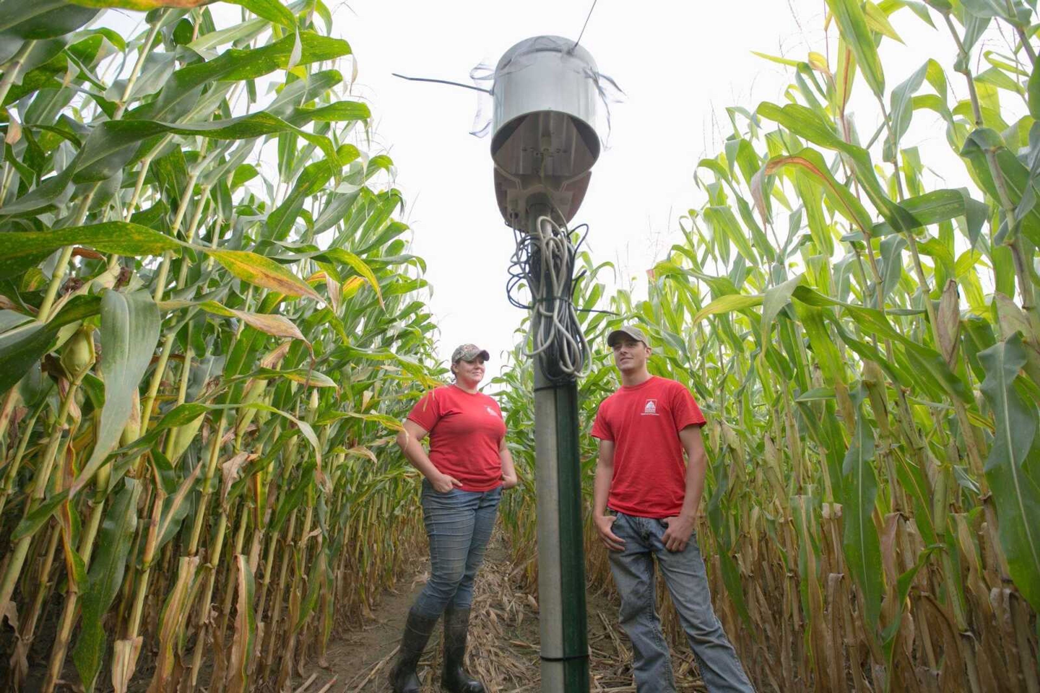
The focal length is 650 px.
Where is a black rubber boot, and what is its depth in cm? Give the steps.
Location: (411, 653)
Edges: (400, 692), (420, 614)
Apparent size = √((420 - 400)² + (692 - 614)²) = 81 px
Real size ≈ 31.7 cm
Depth = focal length × real size / apparent size = 650 × 31.7 / 81 = 254.4 cm
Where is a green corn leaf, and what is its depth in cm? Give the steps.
Location: (862, 519)
Edges: (858, 413), (873, 627)
Apparent size = √((873 - 858)² + (627 - 413)²) = 215 px
Real size ≈ 47.8 cm
Depth = focal length × real size / apparent size = 650 × 47.8 / 215 = 144.5 cm
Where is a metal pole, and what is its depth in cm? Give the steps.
Location: (556, 520)
Edges: (536, 200), (569, 691)
Apparent size = √((569 - 536)² + (691 - 200)²) = 492 px
Real size ≈ 135.5 cm
Depth = focal length × real size / apparent size = 650 × 135.5 / 492 = 179.0 cm
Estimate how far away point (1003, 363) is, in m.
1.204
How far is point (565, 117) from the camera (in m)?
1.756
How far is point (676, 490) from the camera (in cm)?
227.1
